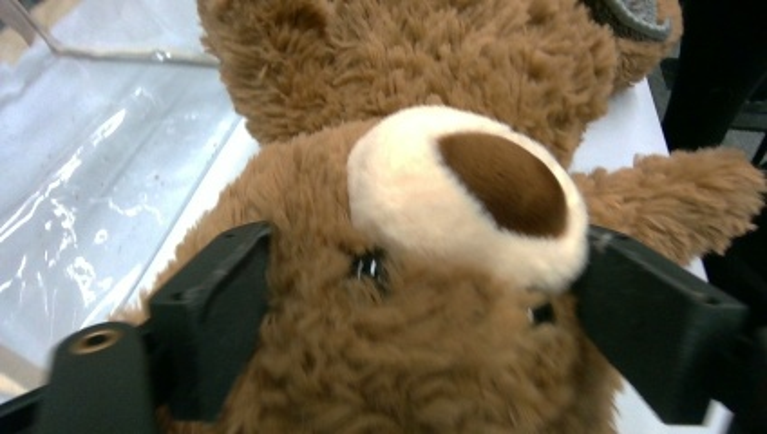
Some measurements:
Does the brown fur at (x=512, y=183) sit sideways between the plush toy and the image's right edge?
=> yes
With the gripper at the image centre, which of its sides is less likely to bump the brown fur, right or left?
=> left
